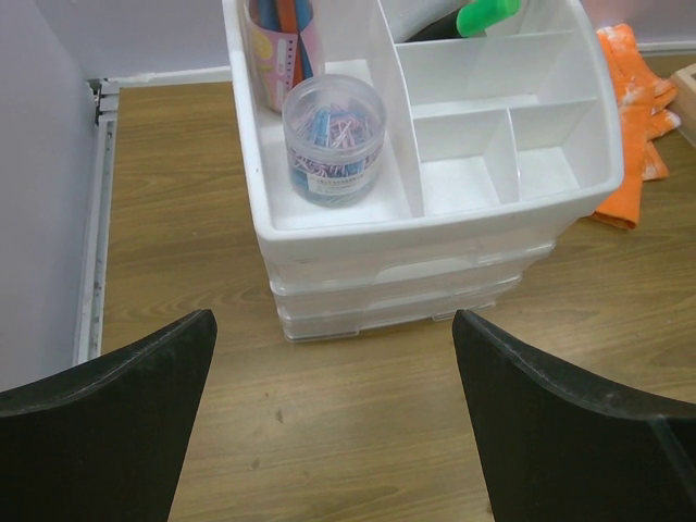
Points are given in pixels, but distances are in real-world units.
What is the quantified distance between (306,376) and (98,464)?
35.6cm

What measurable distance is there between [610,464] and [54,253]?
53.1cm

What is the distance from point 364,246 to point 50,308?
0.366 m

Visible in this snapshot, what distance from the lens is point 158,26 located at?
53.5cm

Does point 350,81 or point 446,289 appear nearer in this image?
point 350,81

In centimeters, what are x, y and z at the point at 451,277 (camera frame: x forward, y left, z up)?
(35.8, -8.5, -1.0)

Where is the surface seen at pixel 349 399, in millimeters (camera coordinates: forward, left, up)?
(425, 1, -133)

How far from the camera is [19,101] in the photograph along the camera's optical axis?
1.414 ft

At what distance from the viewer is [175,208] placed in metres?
0.497

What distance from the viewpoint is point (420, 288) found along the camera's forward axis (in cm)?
36.6

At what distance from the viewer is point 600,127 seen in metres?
0.271

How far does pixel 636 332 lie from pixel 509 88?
331 millimetres

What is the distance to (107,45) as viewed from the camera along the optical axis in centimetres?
54.7

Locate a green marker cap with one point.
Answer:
(486,14)

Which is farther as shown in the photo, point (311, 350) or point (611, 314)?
point (611, 314)

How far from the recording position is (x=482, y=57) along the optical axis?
28.4 centimetres

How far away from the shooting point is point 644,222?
0.533 metres
